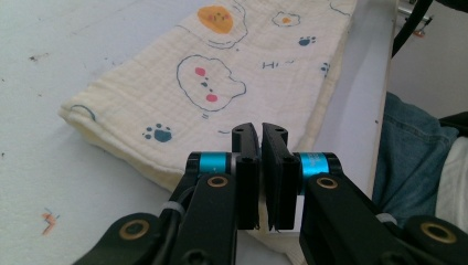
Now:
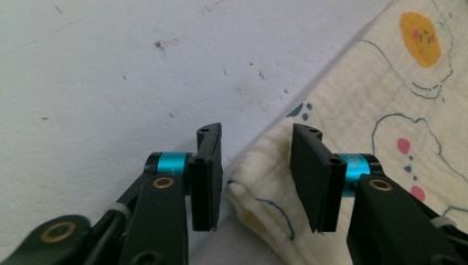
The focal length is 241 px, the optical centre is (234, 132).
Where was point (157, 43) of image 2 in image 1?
[31, 57]
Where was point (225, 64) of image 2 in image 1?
[85, 61]
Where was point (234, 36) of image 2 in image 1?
[94, 45]
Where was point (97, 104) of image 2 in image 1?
out of view
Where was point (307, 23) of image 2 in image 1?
[152, 30]
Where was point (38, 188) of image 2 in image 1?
out of view
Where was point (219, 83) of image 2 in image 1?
[79, 72]
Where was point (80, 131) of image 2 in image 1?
out of view
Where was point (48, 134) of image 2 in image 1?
out of view
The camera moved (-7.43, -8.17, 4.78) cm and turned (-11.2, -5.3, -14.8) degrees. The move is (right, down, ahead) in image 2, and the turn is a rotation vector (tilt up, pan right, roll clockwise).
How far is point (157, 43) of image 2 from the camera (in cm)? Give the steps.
Same point in image 1: (31, 57)
Lens distortion: small
With the camera's turn undone = (31, 57) rotated by (11.2, 5.3, 14.8) degrees = (80, -41)
Parallax in y = -41 - 43 = -84 px
Pixels from centre = -41 - 132 = -173 px
Depth = (focal length * move down - pixels from centre * move ahead) / parallax = (241 * (-8.17) - (-173) * 4.78) / (-84) = (-1968.97 - (-826.94)) / (-84) = -1142.03 / (-84) = 13.6 cm
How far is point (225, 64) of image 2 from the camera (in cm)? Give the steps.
Same point in image 1: (85, 61)
Lens distortion: small
With the camera's turn undone = (85, 61) rotated by (11.2, 5.3, 14.8) degrees = (131, -24)
Parallax in x = 131 - 225 = -94 px
Pixels from centre = 131 - 234 = -103 px
Depth = (focal length * move right - pixels from centre * move ahead) / parallax = (241 * (-7.43) - (-103) * 4.78) / (-94) = (-1790.63 - (-492.34)) / (-94) = -1298.29 / (-94) = 13.8 cm
